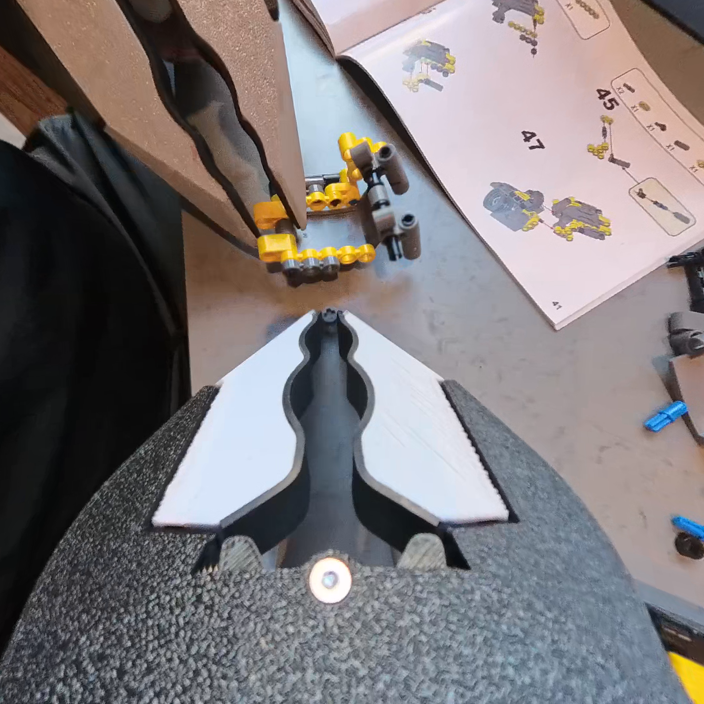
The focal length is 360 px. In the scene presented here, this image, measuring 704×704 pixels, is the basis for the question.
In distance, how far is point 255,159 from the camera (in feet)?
0.587

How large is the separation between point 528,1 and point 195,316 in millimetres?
228

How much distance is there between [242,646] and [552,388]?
14.8cm

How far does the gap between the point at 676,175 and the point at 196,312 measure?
0.234 meters

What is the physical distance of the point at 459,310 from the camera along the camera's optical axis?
16.2 cm

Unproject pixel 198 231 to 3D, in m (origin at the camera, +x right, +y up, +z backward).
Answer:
(-0.074, 0.058, -0.169)

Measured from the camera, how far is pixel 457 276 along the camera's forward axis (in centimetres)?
16.6

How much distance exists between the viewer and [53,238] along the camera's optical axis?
0.177m

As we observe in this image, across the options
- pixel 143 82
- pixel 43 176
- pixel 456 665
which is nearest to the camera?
pixel 456 665

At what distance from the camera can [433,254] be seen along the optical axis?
0.168 metres

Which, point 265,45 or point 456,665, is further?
point 265,45

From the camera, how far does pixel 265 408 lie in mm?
87

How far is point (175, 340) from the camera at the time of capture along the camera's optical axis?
9.49 inches

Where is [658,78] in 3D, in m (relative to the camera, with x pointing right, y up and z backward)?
(0.154, 0.138, -0.188)

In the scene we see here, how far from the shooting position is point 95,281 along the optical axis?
19.2cm

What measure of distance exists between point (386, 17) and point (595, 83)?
0.372 ft

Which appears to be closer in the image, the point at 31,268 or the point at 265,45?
the point at 265,45
